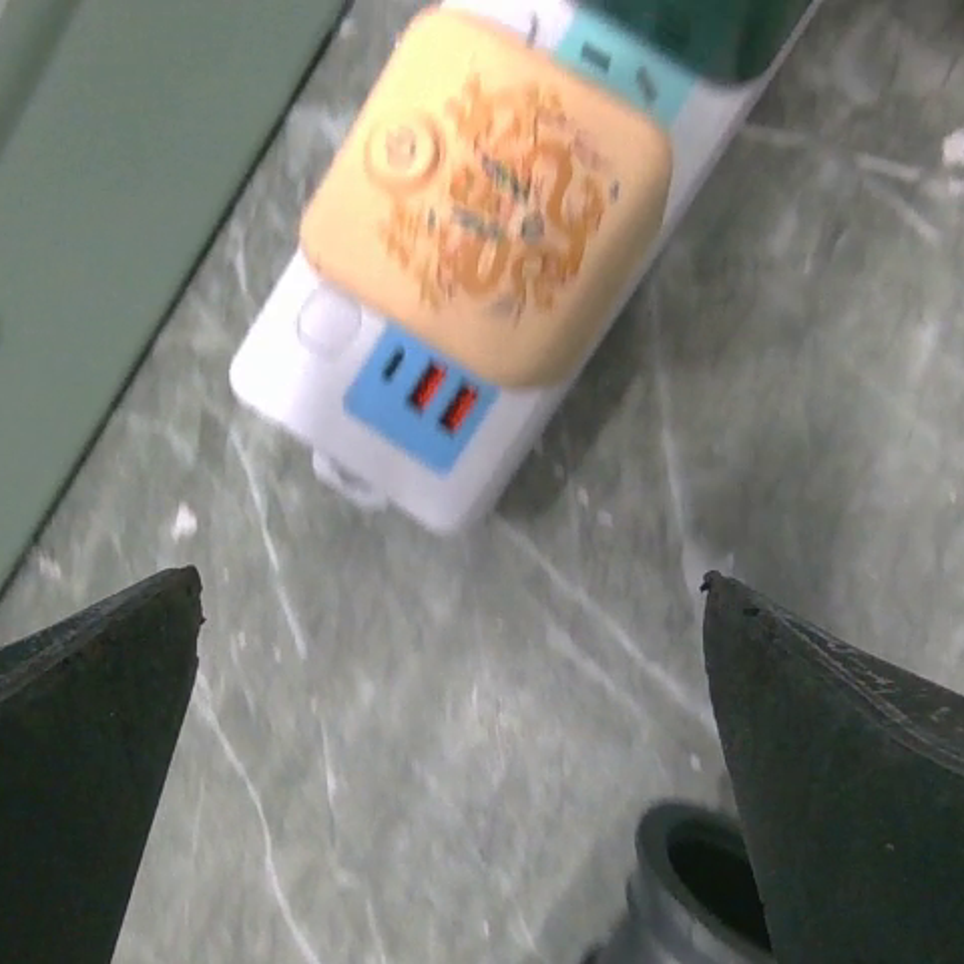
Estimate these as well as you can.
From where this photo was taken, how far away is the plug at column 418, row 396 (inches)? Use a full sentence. The camera sees the plug at column 418, row 396 at a depth of 9.1 in.
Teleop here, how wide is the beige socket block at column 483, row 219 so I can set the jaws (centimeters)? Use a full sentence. A grasp on the beige socket block at column 483, row 219 requires a jaw opening of about 6.2 cm.
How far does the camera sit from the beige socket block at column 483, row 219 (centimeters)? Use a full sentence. From the lens, the beige socket block at column 483, row 219 is about 15.9 cm away.
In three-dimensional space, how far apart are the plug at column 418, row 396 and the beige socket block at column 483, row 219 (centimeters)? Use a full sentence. Measured in 3D, the distance from the plug at column 418, row 396 to the beige socket block at column 483, row 219 is 7.8 cm.
